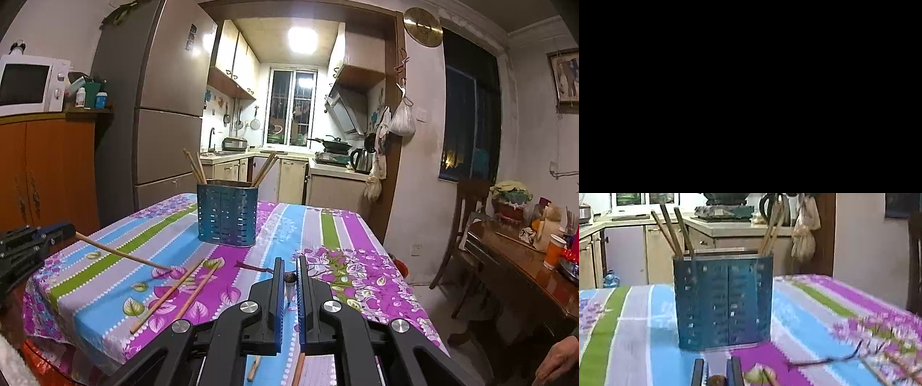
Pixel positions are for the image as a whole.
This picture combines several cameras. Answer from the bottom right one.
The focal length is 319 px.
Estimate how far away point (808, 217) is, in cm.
161.0
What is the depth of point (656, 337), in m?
0.531
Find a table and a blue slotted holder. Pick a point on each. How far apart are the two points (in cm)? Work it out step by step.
Table: pixel (623, 365), depth ≈ 43.6 cm
Blue slotted holder: pixel (723, 303), depth ≈ 46.6 cm
Gap in the image plane ≈ 16.9 cm
Depth gap = 46.6 − 43.6 = 3.0 cm
Total distance = √(gap in the image plane² + depth gap²) = √(16.9² + 3.0²) = 17.2 cm
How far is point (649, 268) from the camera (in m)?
3.162
